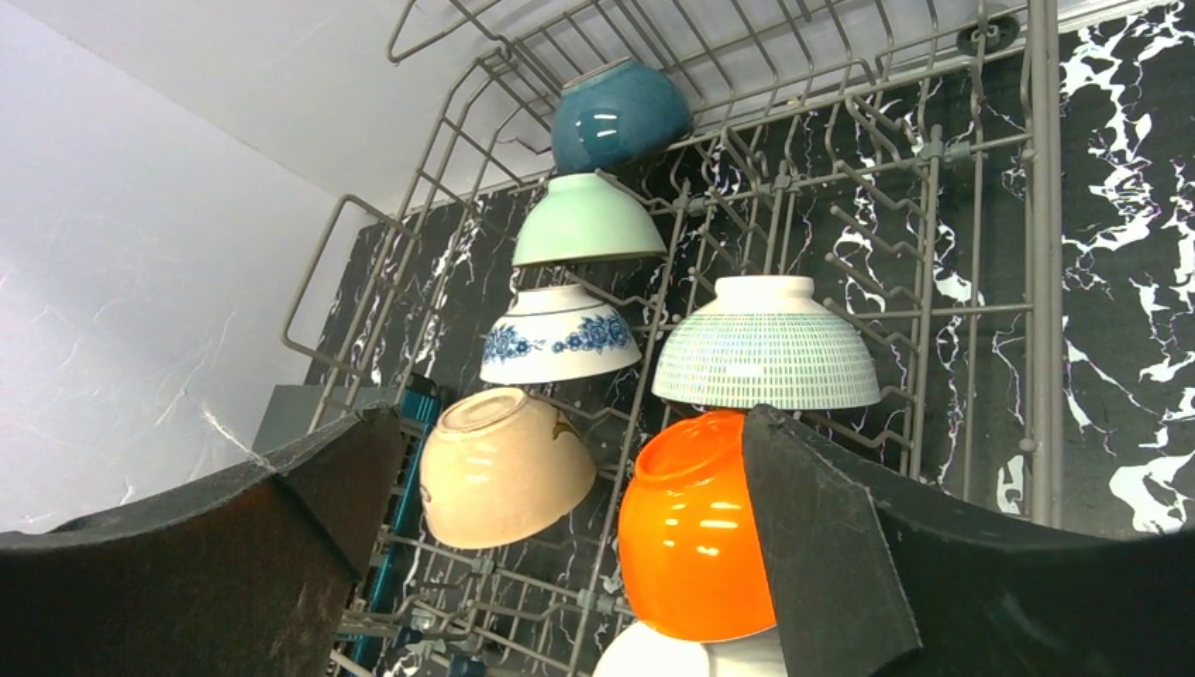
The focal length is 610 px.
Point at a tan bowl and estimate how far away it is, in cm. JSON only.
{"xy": [508, 471], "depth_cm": 35.4}
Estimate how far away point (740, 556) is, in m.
0.230
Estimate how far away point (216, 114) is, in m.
0.754
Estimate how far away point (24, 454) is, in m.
0.627
